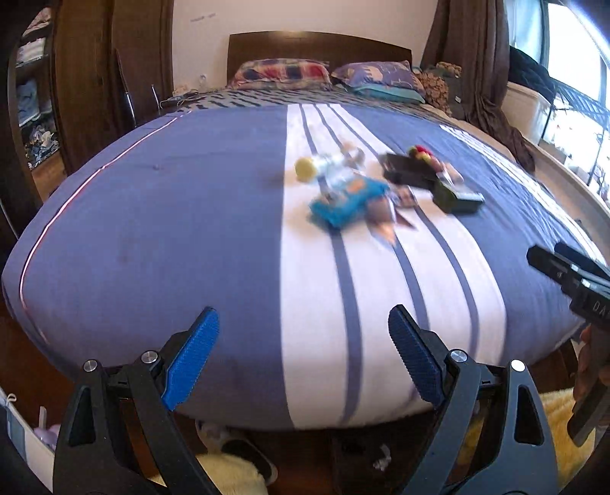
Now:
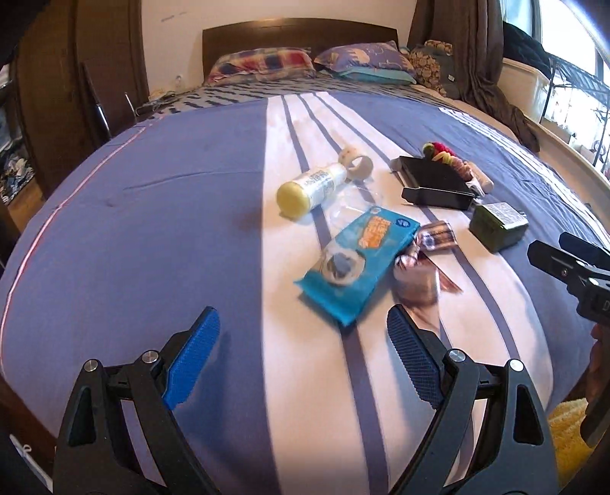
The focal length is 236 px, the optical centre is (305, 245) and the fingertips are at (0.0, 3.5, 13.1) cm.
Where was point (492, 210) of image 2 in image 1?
[449, 187]
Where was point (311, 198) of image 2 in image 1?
[318, 168]
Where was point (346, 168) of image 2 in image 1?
[345, 157]
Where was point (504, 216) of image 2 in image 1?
[459, 191]
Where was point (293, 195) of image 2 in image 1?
[307, 164]
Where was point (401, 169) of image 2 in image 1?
[387, 162]
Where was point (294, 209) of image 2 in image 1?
[306, 173]
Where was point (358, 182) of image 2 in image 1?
[352, 167]
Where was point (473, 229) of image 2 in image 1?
[436, 201]
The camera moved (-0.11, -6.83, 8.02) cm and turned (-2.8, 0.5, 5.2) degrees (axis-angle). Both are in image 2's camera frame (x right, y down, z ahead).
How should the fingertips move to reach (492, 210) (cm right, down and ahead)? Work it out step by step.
Match in image 1: (449, 187)
Lens distortion: too large to triangulate
Estimated depth ≈ 16.0 cm
Right of the camera ≈ 16.7 cm
Down from the camera ≈ -3.2 cm
From the fingertips = (right, down, depth) − fingertips = (16.7, -3.2, 16.0) − (0.0, 3.5, 13.1) = (16.7, -6.7, 2.9) cm
Is that point where the fingertips would close? no
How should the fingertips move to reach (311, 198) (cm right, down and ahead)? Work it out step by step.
Match in image 1: (318, 168)
Lens distortion: too large to triangulate
Estimated depth ≈ 18.5 cm
Right of the camera = (x − centre x) × depth ÷ focal length = (311 − 305) × 18.5 ÷ 236 = 0.5 cm
Down from the camera = (y − centre y) × depth ÷ focal length = (198 − 245) × 18.5 ÷ 236 = -3.7 cm
From the fingertips = (right, down, depth) − fingertips = (0.5, -3.7, 18.5) − (0.0, 3.5, 13.1) = (0.5, -7.2, 5.4) cm
Is that point where the fingertips would close? no
